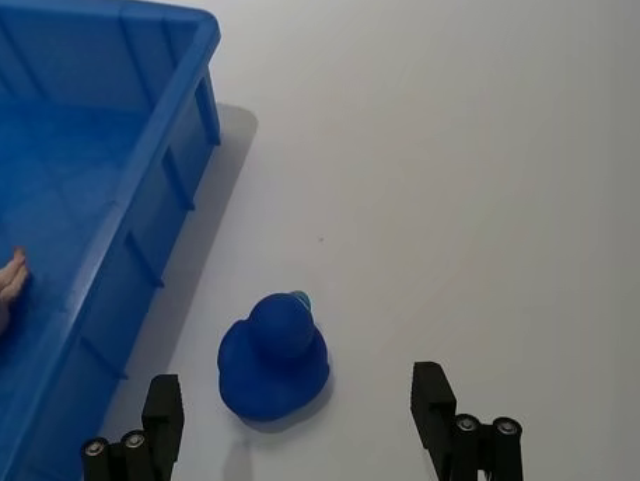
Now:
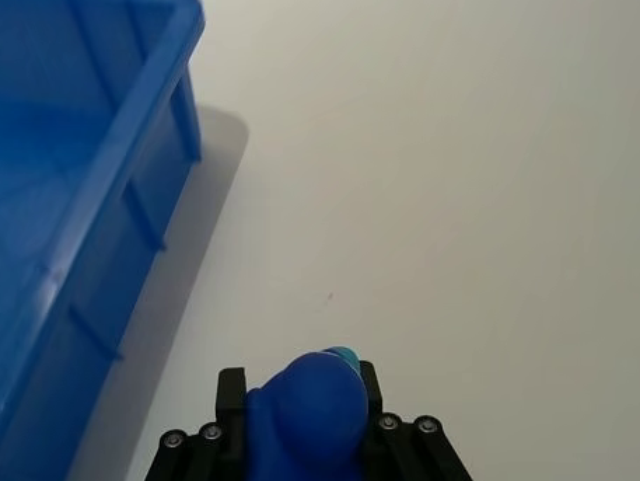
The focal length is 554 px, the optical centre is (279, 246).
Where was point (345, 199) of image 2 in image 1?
[333, 170]
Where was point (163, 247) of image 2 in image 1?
[192, 207]
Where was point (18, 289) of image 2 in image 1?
[84, 241]
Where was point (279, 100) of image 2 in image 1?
[281, 97]
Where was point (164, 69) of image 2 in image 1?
[190, 70]
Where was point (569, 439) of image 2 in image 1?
[502, 339]
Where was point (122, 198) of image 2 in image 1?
[162, 163]
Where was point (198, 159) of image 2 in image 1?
[218, 143]
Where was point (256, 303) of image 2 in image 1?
[263, 247]
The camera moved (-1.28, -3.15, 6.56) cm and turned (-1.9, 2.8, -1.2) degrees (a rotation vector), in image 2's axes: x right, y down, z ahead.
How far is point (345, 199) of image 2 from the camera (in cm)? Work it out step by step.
Match in image 1: (333, 170)
Lens distortion: small
With the camera's turn undone = (333, 170) rotated by (1.9, -2.8, 1.2) degrees = (308, 152)
Disparity in y = 152 − 199 = -47 px
Pixels from centre = 152 − 246 = -94 px
Depth = (focal length × move down − pixels from centre × move ahead) / disparity = (554 × (-3.15) − (-94) × 6.56) / (-47) = (-1745.1 − (-616.64)) / (-47) = -1128.46 / (-47) = 24.0 cm
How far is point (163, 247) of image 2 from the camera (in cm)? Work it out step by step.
Match in image 1: (192, 207)
Lens distortion: small
With the camera's turn undone = (192, 207) rotated by (1.9, -2.8, 1.2) degrees = (165, 186)
Disparity in y = 186 − 247 = -61 px
Pixels from centre = 186 − 246 = -60 px
Depth = (focal length × move down − pixels from centre × move ahead) / disparity = (554 × (-3.15) − (-60) × 6.56) / (-61) = (-1745.1 − (-393.6)) / (-61) = -1351.5 / (-61) = 22.2 cm
